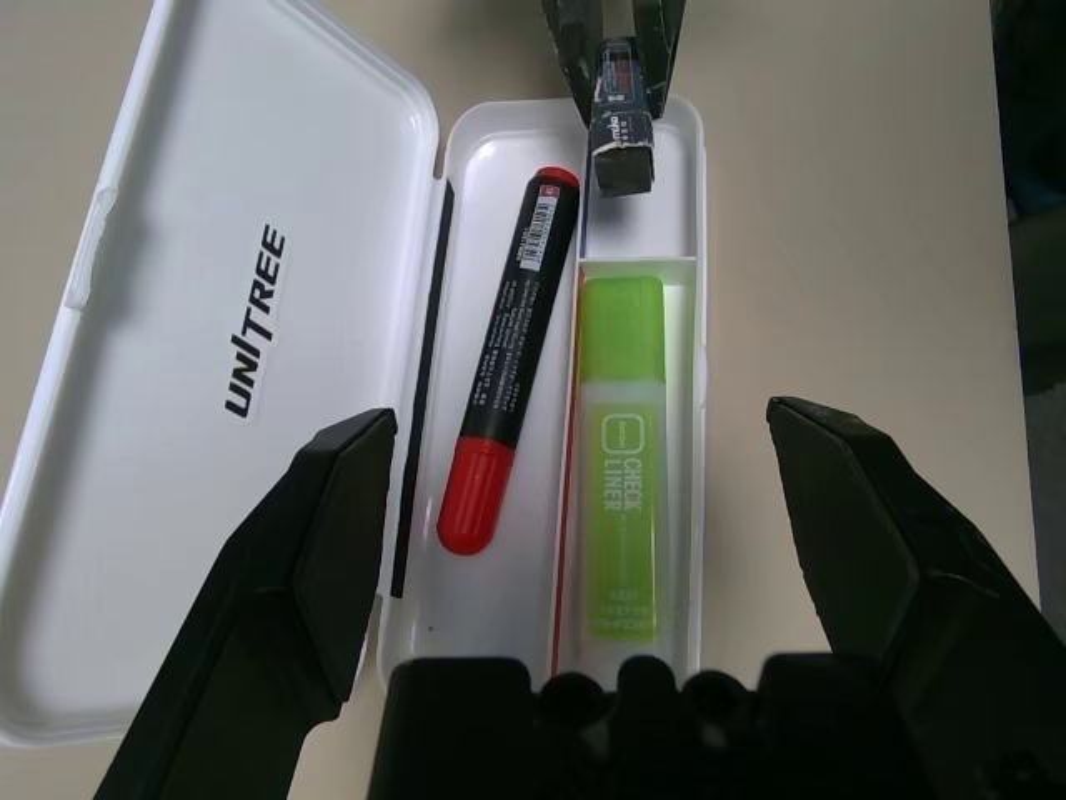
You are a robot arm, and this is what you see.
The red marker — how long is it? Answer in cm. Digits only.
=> 12.6
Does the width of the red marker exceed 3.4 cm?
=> No.
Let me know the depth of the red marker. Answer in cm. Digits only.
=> 20.6
